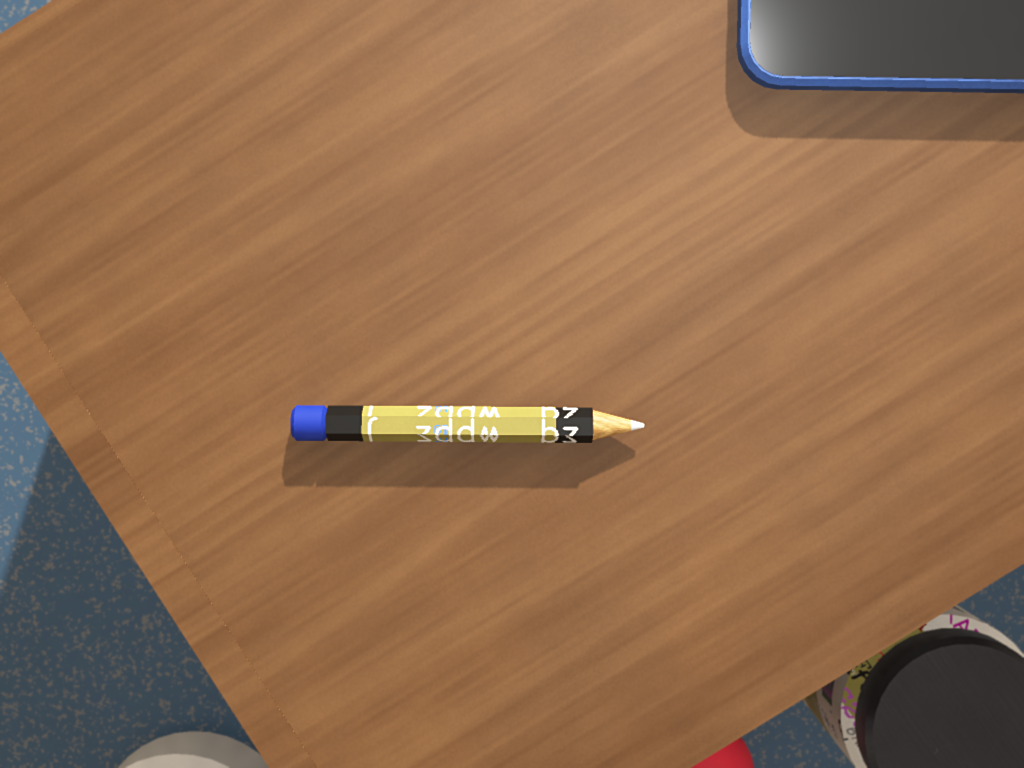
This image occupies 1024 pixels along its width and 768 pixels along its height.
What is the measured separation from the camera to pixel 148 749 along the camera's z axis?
492mm

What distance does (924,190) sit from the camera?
0.304m

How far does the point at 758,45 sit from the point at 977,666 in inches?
8.31

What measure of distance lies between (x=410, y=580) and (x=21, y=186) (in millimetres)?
139

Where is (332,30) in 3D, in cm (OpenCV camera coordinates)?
(-4.5, -8.8, 30.2)

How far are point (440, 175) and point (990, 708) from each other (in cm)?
24.2

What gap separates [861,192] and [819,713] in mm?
216

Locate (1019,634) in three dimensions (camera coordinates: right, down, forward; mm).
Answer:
(213, 105, 508)

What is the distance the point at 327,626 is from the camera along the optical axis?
0.309 meters

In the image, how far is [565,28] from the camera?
0.302 metres

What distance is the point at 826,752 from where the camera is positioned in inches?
20.09

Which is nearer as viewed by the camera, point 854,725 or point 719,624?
point 719,624

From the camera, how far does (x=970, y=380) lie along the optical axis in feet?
1.003

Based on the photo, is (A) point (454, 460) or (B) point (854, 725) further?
(B) point (854, 725)

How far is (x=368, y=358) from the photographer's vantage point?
30.6 centimetres

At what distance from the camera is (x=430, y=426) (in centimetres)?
29.8

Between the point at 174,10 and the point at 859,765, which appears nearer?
the point at 174,10
